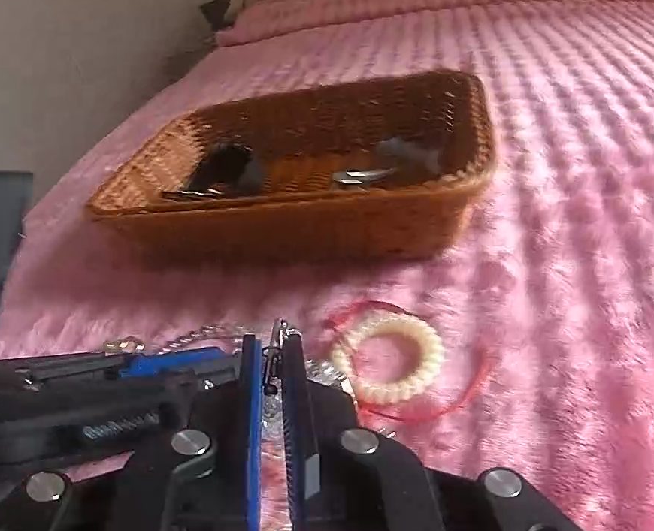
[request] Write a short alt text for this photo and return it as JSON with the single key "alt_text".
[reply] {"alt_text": "A robotic gripper over a fluffy pink blanket, with a brown woven basket and a cream-colored ring-shaped item nearby."}
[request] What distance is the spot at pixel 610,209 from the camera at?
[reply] 26.7 centimetres.
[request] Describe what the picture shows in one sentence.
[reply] A black gripper with blue parts reaches over a textured pink blanket where jewelry-like items and a cream-colored beaded ring lie in front of a brown woven basket.
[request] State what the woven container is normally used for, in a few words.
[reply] Holding and organizing small items
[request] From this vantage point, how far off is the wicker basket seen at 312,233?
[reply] 26.9 centimetres.
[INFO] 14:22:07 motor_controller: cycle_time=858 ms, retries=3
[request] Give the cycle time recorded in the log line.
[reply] The recorded cycle time is 858 ms.
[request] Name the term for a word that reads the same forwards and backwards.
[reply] A word that reads the same in both directions is called a palindrome.
